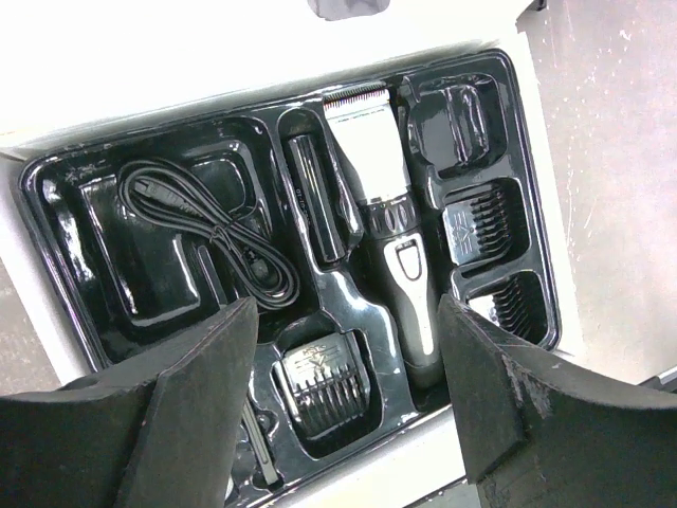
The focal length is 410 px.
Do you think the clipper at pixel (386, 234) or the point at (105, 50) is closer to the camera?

the point at (105, 50)

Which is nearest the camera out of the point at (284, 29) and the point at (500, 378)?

the point at (500, 378)

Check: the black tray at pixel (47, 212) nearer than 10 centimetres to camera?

no

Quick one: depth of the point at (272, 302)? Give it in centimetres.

21.3 centimetres

